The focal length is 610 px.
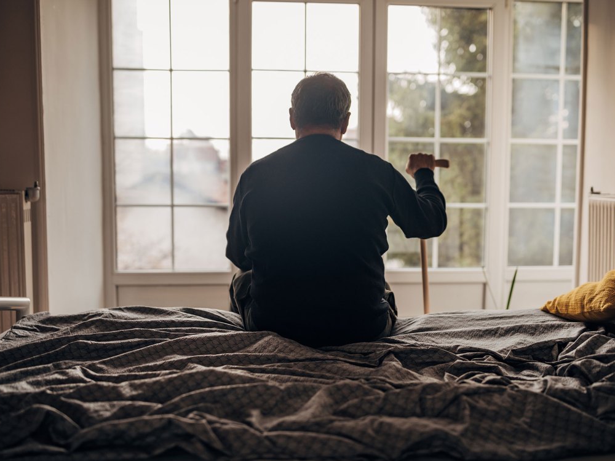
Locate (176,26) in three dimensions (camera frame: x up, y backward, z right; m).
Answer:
(1.23, -3.71, -0.79)

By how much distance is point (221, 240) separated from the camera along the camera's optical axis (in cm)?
384

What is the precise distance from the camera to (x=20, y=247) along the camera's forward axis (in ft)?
9.19

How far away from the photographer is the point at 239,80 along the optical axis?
371cm

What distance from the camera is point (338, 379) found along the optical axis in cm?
134

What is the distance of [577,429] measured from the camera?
3.70 feet

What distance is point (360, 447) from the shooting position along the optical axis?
3.49 feet

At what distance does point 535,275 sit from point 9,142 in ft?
10.2

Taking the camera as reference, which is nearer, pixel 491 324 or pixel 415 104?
pixel 491 324

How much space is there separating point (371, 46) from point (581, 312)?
243 centimetres

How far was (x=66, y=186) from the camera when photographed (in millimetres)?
3191

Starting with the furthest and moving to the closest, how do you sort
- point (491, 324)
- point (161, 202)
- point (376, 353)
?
point (161, 202), point (491, 324), point (376, 353)

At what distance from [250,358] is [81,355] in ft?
1.38

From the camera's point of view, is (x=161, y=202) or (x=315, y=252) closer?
(x=315, y=252)

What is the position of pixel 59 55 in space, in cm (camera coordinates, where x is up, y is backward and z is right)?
(88, -309, -123)

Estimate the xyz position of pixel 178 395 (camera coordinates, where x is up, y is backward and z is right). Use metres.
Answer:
(-0.34, -1.26, -0.26)

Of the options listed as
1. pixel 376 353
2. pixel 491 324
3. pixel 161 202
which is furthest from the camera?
pixel 161 202

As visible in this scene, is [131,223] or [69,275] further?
[131,223]

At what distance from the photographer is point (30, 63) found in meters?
2.86

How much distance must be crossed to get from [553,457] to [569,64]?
3.34 metres

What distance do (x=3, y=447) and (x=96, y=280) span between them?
2654 millimetres

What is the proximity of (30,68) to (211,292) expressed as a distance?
162 cm

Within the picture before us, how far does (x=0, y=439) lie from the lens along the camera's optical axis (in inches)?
43.7
